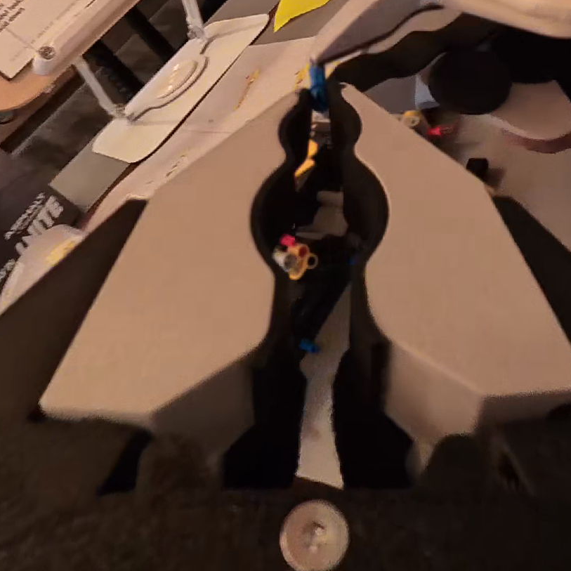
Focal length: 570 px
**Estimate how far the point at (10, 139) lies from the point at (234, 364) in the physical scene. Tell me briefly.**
151.1 inches

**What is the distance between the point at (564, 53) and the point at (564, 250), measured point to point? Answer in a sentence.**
I get 4.6 inches.

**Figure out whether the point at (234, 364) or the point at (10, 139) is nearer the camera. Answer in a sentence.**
The point at (234, 364) is nearer.

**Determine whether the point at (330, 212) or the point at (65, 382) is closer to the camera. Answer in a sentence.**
That's the point at (65, 382).

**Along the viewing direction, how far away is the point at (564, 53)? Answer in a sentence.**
I'd estimate 6.5 inches.

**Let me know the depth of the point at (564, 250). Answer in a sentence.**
Its depth is about 3.3 inches.

